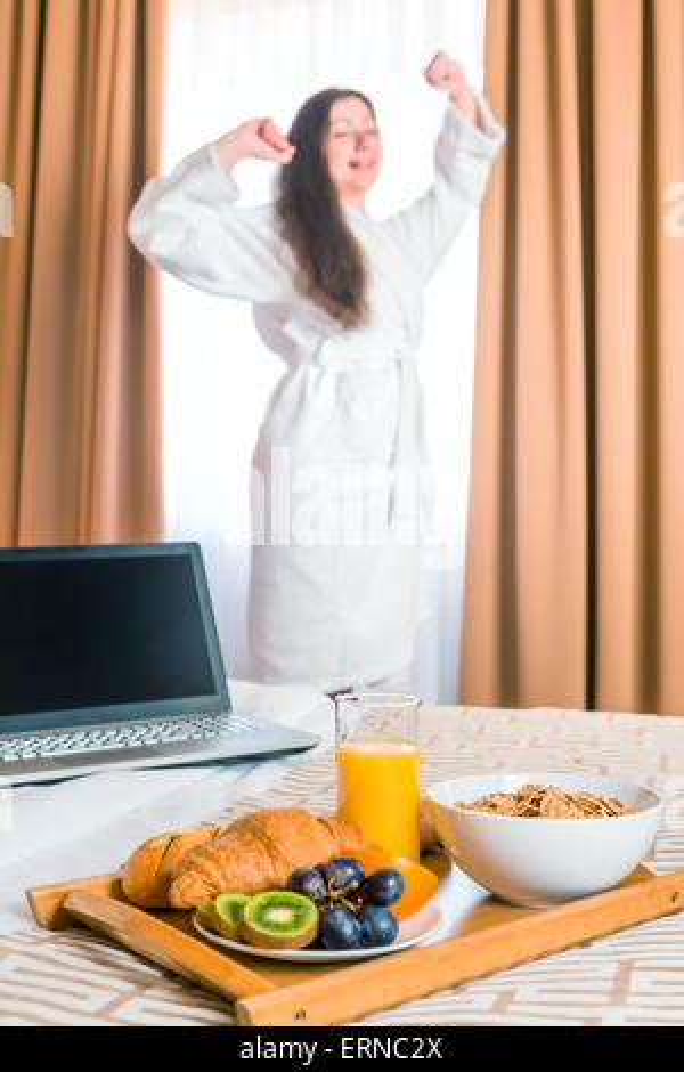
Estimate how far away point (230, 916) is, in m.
0.580
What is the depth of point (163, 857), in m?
0.647
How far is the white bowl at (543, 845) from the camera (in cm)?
64.9
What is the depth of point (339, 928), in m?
0.555
